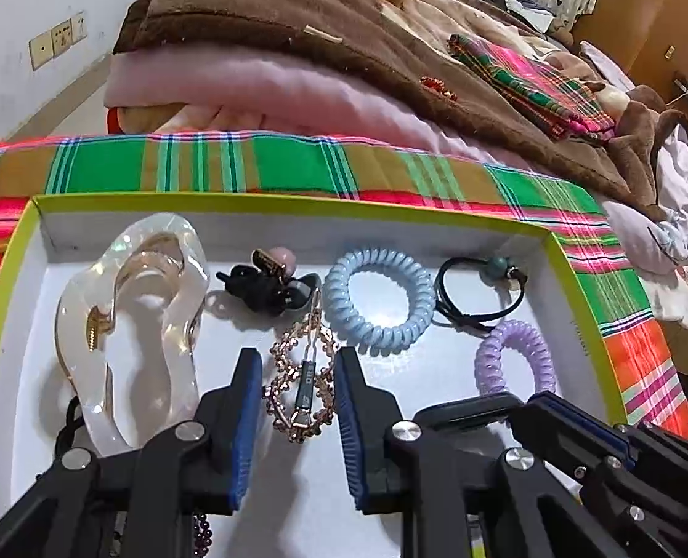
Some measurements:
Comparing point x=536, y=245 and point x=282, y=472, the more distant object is point x=536, y=245.
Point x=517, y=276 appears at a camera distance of 20.2 cm.
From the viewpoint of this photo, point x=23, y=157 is 15.6 cm away.
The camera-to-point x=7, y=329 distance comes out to 9.9 cm.
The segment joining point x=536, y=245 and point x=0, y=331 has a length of 27.3 cm.
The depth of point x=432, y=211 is 18.2 cm.
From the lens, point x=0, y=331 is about 9.4 cm away.
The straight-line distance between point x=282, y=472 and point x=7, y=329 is 11.8 cm.
